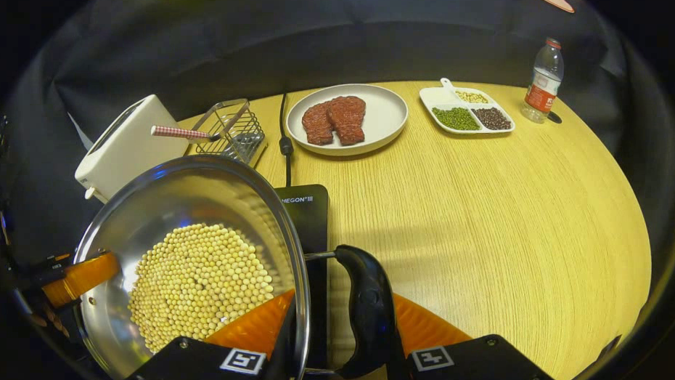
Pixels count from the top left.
**Depth estimate for the surface at column 296, row 67, please. No need to be exact.**
about 44cm

**distance the surface at column 251, row 287 and the surface at column 395, row 280
No need to be exact.**
about 15cm

**The surface at column 395, row 280 vs the surface at column 266, row 128: is the first one nearer the camera? Return a boolean.**
true

